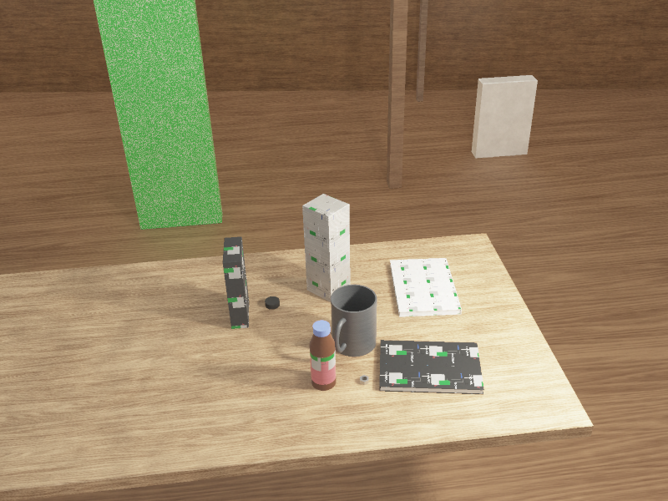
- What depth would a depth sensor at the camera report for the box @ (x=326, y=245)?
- Close to 4.7 feet.
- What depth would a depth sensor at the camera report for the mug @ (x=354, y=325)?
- Close to 4.3 feet.
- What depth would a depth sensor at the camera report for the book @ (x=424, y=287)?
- Close to 5.0 feet.
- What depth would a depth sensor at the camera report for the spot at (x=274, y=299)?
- Close to 4.9 feet.
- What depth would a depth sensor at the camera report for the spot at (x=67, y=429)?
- Close to 4.0 feet.
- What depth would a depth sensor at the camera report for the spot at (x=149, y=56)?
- Close to 8.9 feet.
